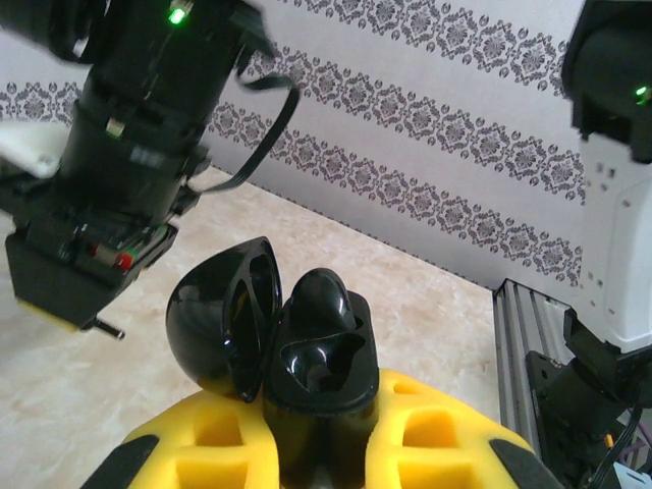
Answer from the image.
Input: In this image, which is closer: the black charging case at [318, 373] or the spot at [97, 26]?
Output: The black charging case at [318, 373].
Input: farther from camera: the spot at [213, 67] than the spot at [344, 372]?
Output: Yes.
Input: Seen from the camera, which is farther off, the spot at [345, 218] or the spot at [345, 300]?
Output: The spot at [345, 218].
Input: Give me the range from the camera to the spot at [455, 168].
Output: 683 mm.
